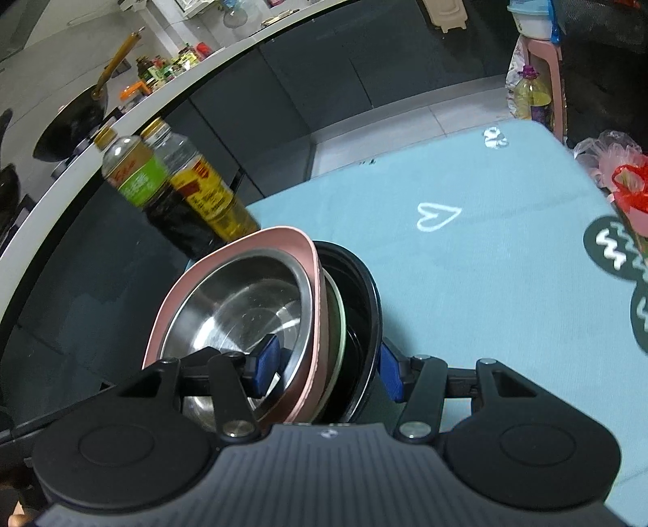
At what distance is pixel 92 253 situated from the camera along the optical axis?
0.414 m

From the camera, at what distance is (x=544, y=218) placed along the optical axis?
23.1 centimetres

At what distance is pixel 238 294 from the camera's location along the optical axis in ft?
0.642

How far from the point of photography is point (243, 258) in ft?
0.607

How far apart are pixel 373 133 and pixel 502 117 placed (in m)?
0.697

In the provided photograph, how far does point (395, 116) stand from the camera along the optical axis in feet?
4.963

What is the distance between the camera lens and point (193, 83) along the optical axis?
71.4 centimetres

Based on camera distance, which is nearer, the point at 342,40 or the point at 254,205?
the point at 254,205

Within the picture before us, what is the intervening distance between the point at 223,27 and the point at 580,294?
2259mm

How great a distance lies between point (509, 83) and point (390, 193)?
47.99 inches

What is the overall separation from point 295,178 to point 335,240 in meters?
1.034

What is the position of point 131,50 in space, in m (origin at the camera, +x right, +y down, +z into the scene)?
(-1.026, -1.143, 1.010)

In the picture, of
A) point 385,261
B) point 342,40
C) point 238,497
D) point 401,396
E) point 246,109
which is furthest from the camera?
point 342,40

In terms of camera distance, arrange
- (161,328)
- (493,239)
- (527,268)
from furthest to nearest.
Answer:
(493,239), (527,268), (161,328)

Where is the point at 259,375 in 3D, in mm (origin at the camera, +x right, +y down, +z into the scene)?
(-24, 39, 102)

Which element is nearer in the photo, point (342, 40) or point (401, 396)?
point (401, 396)

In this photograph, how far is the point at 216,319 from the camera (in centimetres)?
19.4

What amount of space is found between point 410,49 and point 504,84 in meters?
0.571

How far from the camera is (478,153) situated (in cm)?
32.2

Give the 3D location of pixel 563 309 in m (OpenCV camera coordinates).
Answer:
(0.185, 0.032, 0.179)

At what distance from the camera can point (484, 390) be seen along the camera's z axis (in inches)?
2.68

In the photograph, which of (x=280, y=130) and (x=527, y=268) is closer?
(x=527, y=268)
